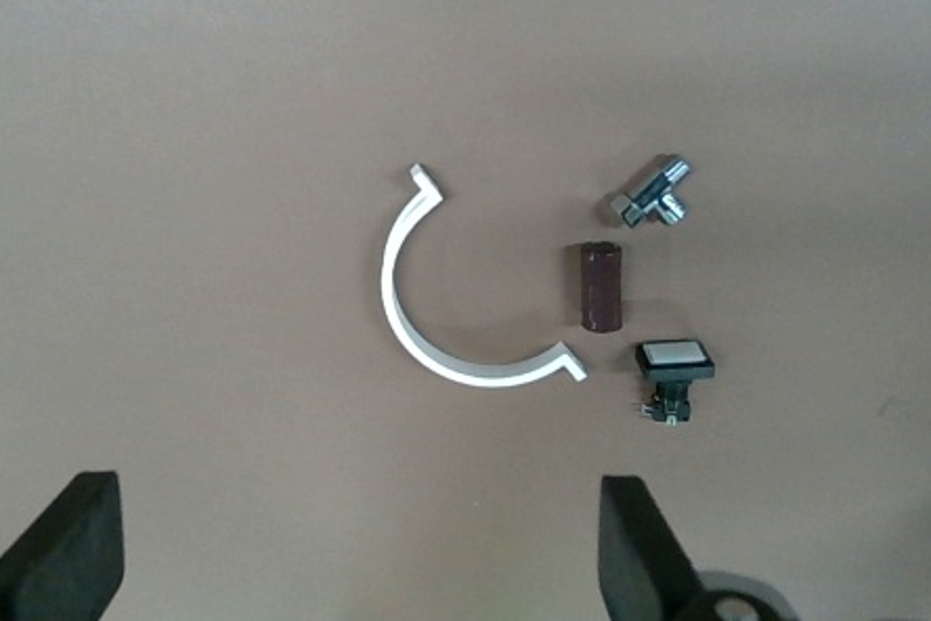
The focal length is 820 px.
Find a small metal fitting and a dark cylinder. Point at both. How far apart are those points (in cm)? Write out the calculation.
Small metal fitting: at (653, 196), depth ≈ 56.8 cm
Dark cylinder: at (602, 259), depth ≈ 57.5 cm
Offset in the image plane ≈ 5.6 cm
Depth offset = 57.5 - 56.8 = 0.7 cm
Total distance = sqrt(offset in the image plane^2 + depth offset^2) = sqrt(5.6^2 + 0.7^2) = 5.6 cm
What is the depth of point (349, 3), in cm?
55.7
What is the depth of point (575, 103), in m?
0.572
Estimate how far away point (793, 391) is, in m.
0.626
